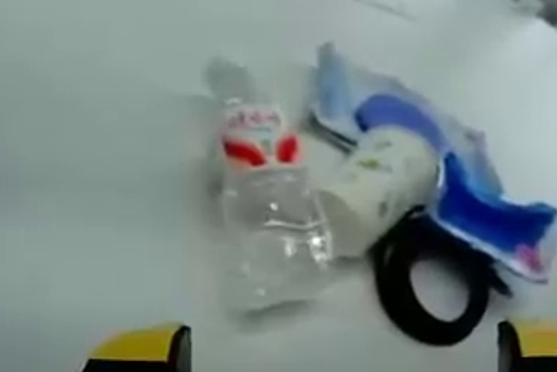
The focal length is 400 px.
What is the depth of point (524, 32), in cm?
107.2
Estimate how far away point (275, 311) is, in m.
0.224
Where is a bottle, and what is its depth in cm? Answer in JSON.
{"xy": [275, 224], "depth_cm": 22.3}
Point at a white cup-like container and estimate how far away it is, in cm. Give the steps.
Location: (387, 177)
Opposite edges: (348, 157), (399, 219)
Apparent size = sqrt((399 - 348)^2 + (219 - 157)^2) = 80 px
True size: about 5.2 cm
Distance from the camera = focal length * true size / apparent size = 400 * 5.2 / 80 = 26.0 cm
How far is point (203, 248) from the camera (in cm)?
22.6
